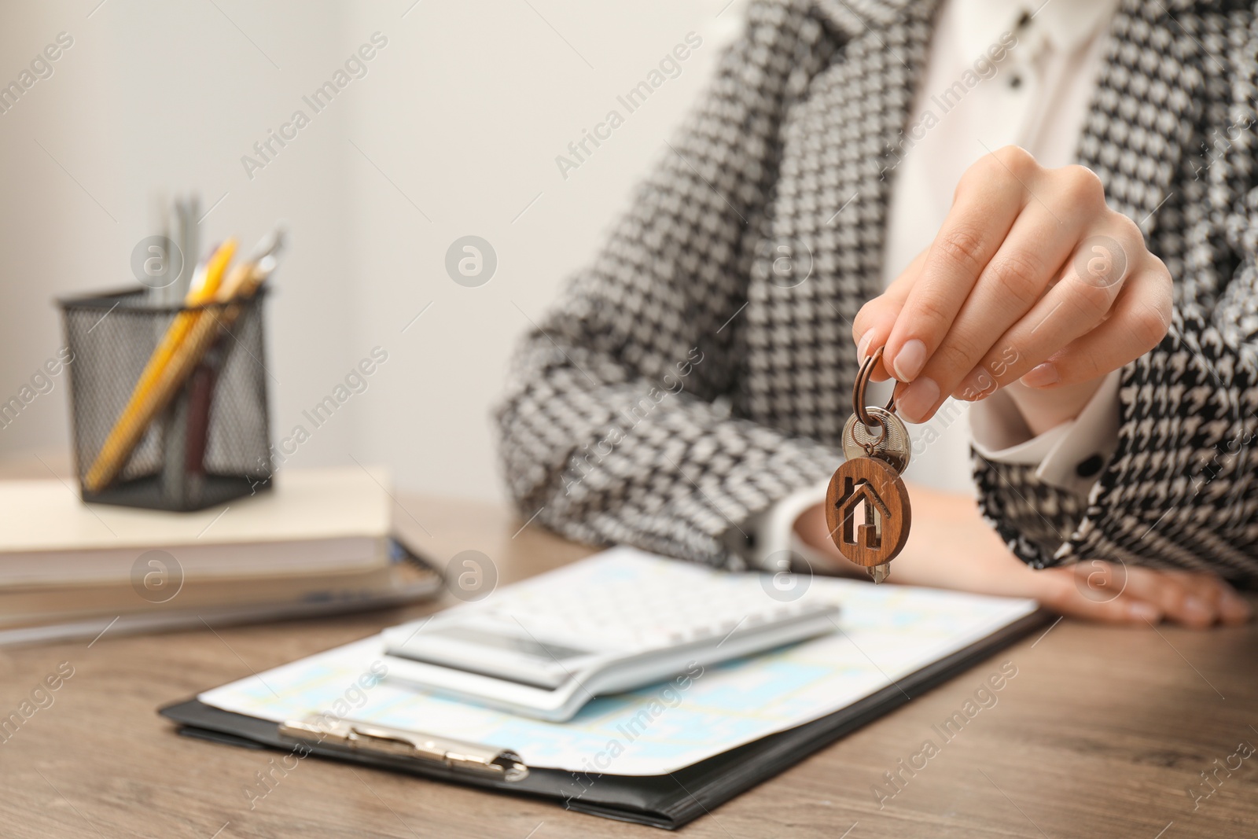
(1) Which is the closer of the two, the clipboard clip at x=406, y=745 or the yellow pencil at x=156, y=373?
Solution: the clipboard clip
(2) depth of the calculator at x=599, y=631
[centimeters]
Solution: 75 centimeters
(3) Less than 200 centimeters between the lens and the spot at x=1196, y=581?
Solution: yes
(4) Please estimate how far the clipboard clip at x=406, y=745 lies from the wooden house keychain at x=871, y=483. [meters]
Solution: 0.20 meters
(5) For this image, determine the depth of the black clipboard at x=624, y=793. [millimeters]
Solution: 631 millimeters
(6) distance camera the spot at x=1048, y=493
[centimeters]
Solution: 76 centimeters
